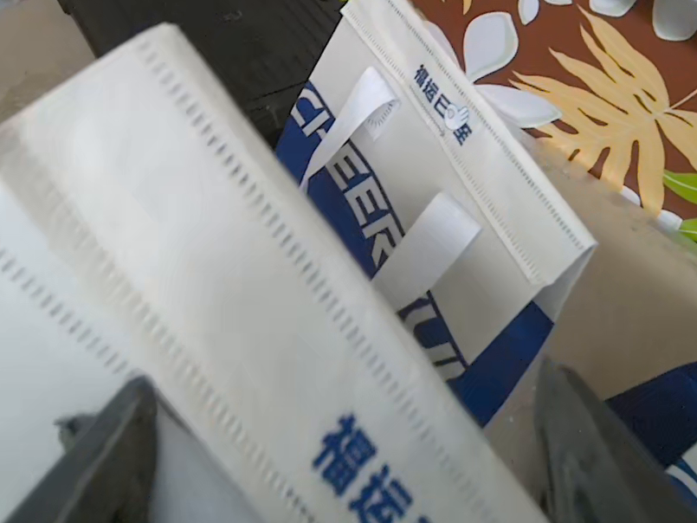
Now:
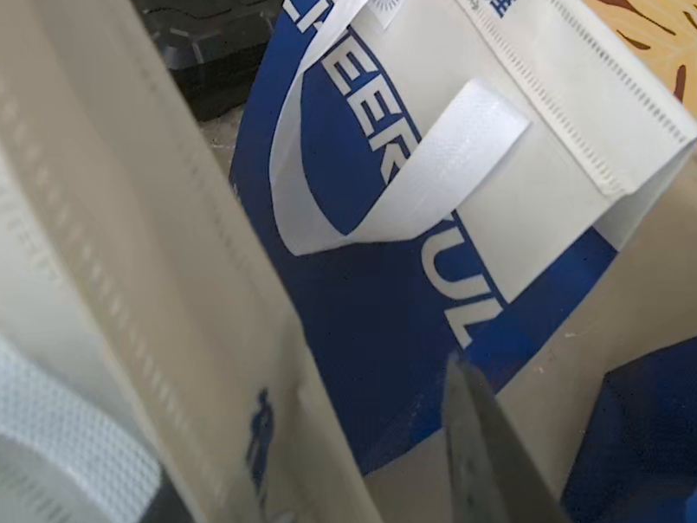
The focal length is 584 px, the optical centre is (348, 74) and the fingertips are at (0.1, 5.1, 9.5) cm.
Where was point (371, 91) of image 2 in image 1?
[363, 189]
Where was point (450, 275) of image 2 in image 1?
[426, 342]
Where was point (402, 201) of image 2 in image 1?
[390, 281]
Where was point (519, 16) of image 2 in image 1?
[473, 145]
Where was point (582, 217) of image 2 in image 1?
[518, 301]
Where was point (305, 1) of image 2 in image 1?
[309, 111]
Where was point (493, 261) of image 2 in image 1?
[457, 331]
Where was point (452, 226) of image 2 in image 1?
[427, 303]
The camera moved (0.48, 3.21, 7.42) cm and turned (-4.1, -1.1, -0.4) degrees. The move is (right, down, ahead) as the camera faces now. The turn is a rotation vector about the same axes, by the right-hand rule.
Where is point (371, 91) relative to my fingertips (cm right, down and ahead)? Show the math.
In image 1: (363, 189)
Lens distortion: small, but non-square pixels can throw off triangulation
Estimated depth: about 28.3 cm
Right of the camera = (x - centre x) * depth / focal length = (371 - 348) * 28.3 / 584 = 1.1 cm
Down from the camera = (y - centre y) * depth / focal length = (91 - 74) * 28.3 / 584 = 0.8 cm
Offset = (right, down, depth) - fingertips = (1.1, 0.8, 28.3) - (0.1, 5.1, 9.5) = (1.0, -4.3, 18.8) cm
Between the fingers? no
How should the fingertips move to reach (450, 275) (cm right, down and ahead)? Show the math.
In image 1: (426, 342)
Lens distortion: small, but non-square pixels can throw off triangulation
Estimated depth: about 22.6 cm
Right of the camera: about 4.0 cm
Down from the camera: about 7.3 cm
Offset = (right, down, depth) - fingertips = (4.0, 7.3, 22.6) - (0.1, 5.1, 9.5) = (3.9, 2.2, 13.1) cm
Between the fingers? no
